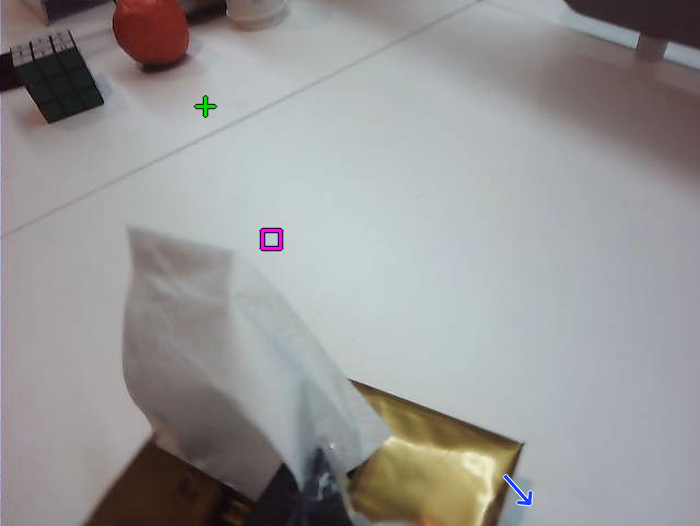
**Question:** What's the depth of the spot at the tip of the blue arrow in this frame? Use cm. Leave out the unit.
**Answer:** 22.0

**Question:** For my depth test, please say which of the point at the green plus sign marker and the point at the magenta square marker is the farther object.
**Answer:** point at the green plus sign marker

